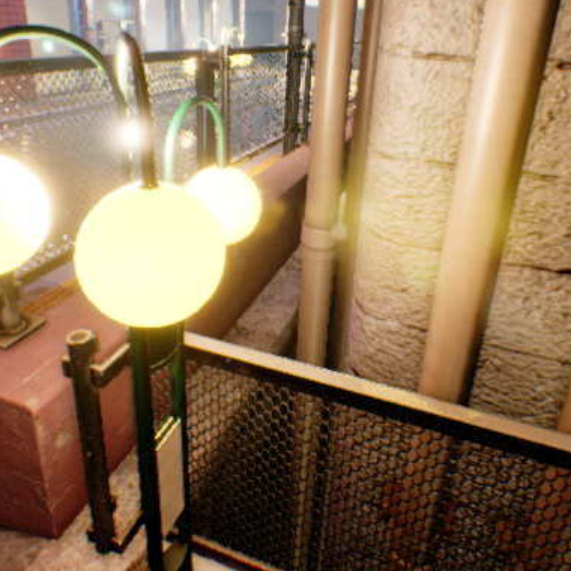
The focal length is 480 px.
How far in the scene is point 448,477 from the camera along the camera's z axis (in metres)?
2.20

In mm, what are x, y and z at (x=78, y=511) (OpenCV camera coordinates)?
(-994, 1058, 2544)

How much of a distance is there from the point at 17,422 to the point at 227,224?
1322 mm

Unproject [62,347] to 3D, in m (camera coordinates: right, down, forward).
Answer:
(-1.06, 0.27, 2.38)

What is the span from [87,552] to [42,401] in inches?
30.6

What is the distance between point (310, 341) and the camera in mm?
3083

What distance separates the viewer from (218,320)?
3626 millimetres

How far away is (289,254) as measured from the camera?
498 centimetres

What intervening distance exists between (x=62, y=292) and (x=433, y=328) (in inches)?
153

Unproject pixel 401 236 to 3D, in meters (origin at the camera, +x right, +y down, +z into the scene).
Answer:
(0.52, -0.23, 2.10)

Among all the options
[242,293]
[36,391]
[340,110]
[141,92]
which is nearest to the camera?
[141,92]

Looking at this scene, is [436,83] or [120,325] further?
[120,325]

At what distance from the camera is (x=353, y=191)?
12.0ft

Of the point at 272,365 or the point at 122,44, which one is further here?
the point at 272,365

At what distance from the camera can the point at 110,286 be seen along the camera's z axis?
2.75ft

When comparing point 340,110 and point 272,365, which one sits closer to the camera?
point 272,365

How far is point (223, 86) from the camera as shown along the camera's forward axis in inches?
150

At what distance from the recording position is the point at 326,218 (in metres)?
2.67

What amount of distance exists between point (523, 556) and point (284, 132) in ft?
16.9

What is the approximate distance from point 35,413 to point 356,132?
263 cm

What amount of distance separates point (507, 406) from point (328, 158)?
1.47 metres

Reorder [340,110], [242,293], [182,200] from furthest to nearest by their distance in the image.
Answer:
[242,293] → [340,110] → [182,200]

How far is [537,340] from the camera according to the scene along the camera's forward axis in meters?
2.11
